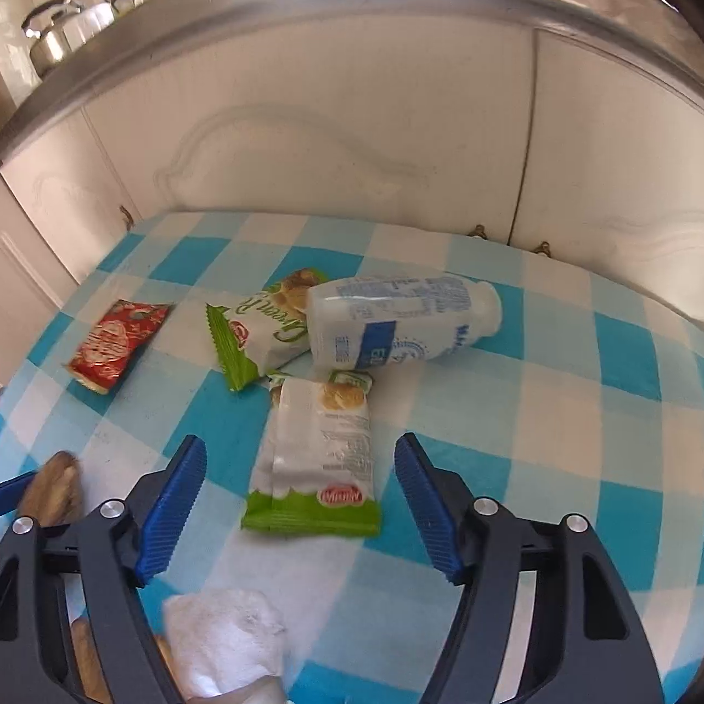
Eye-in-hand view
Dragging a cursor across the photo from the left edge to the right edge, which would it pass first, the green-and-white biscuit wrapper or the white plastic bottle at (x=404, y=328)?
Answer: The green-and-white biscuit wrapper
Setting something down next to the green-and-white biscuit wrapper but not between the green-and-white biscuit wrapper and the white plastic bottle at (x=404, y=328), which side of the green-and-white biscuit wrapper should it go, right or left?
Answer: Left
